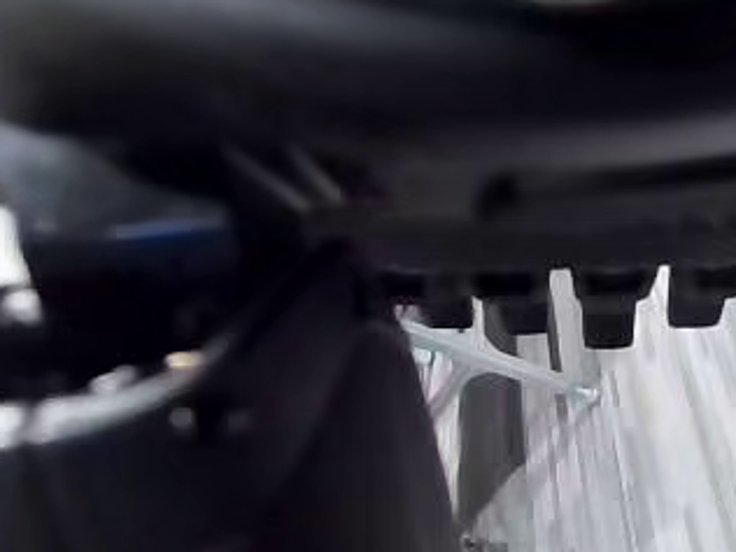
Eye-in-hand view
### Less than 0.11 meters from the camera: is that where the surface at column 92, row 112 is? Format: JSON
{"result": true}

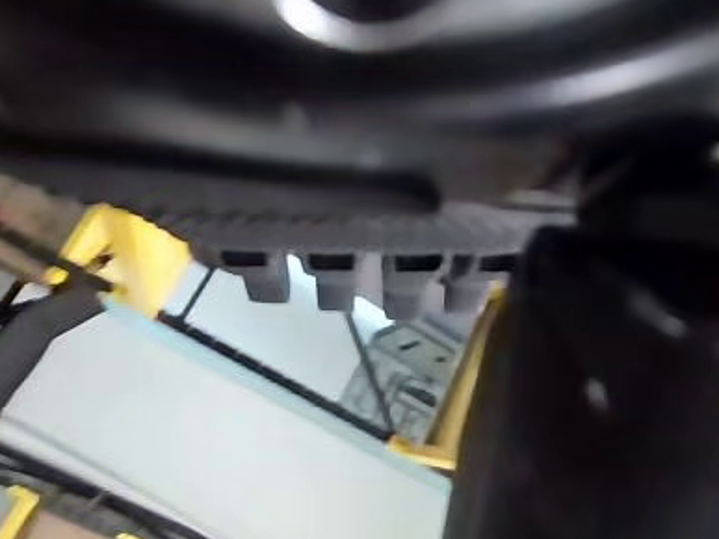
### Less than 0.05 meters from the camera: is that where the surface at column 264, row 231 is? Format: JSON
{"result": false}

